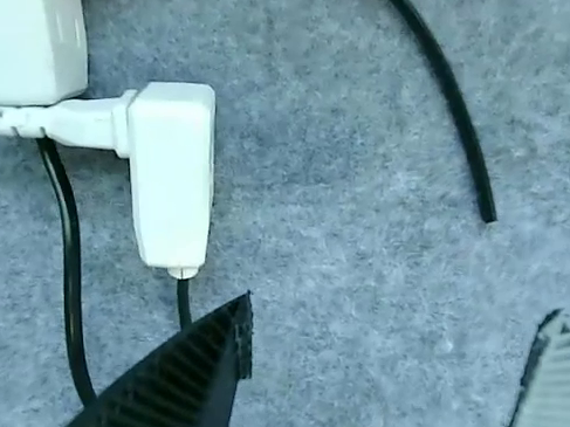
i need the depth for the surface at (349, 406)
approx. 19.1 cm
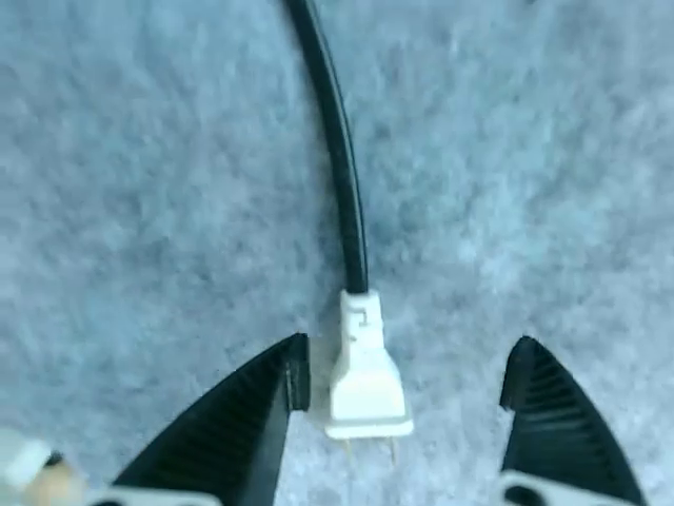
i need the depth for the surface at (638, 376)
approx. 13.7 cm
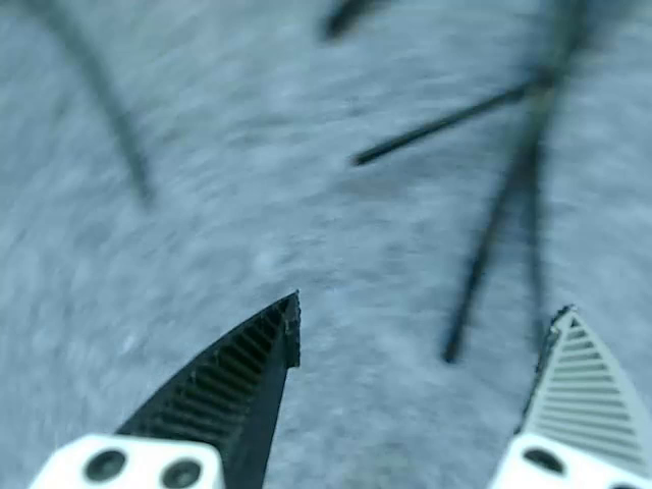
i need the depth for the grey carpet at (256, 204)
approx. 14.4 cm
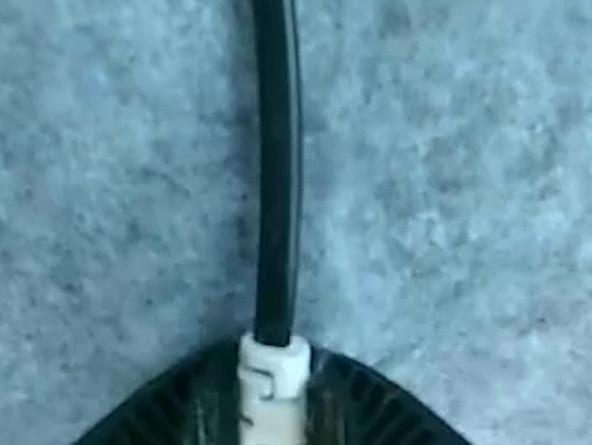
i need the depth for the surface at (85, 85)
approx. 10.1 cm
